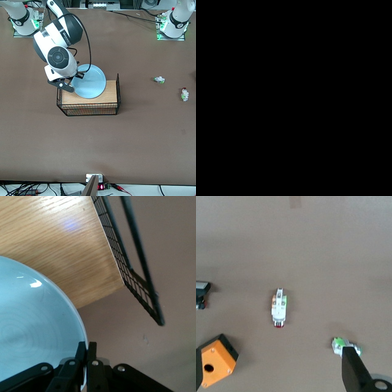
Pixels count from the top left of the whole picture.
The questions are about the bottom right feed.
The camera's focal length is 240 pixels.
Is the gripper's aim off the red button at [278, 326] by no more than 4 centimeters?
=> no
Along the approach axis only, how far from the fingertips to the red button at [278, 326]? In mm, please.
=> around 342 millimeters
